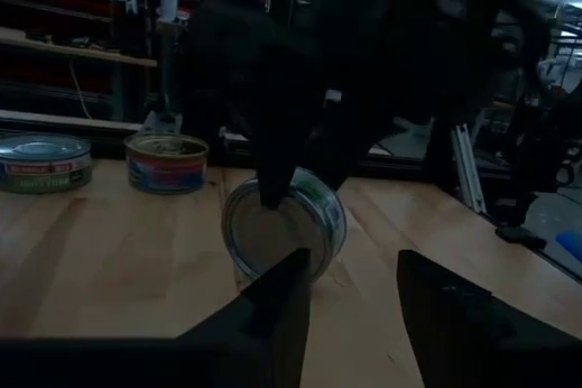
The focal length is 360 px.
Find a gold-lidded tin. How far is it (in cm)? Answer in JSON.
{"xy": [166, 163], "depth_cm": 36.5}
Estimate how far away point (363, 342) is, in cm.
23.2
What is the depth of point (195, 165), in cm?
38.7
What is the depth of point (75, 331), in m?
0.199
